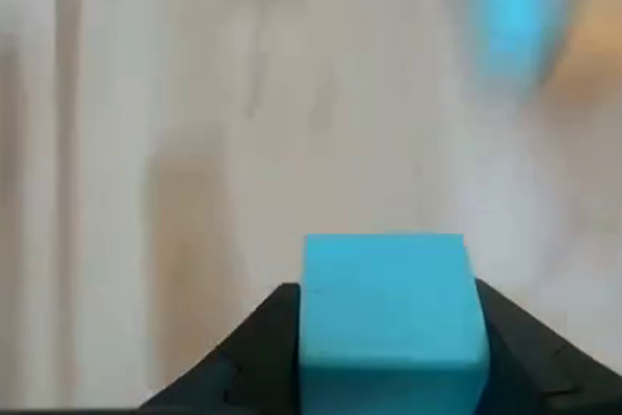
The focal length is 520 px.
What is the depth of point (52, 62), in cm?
25.3
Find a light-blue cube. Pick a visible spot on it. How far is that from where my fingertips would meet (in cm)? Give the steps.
Where the fingertips would meet: pixel (366, 307), depth: about 10.9 cm
Light-blue cube: pixel (392, 328), depth: about 7.9 cm
Forward = object depth - fingertip depth = 7.9 - 10.9 = -3.0 cm
Right of the fingertips: about 0.1 cm
Down from the fingertips: about -0.2 cm
Total distance = sqrt(forward^2 + right^2 + down^2) = sqrt((-3.0)^2 + 0.1^2 + (-0.2)^2) = 3.0 cm
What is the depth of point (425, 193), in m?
0.23
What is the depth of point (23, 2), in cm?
26.1
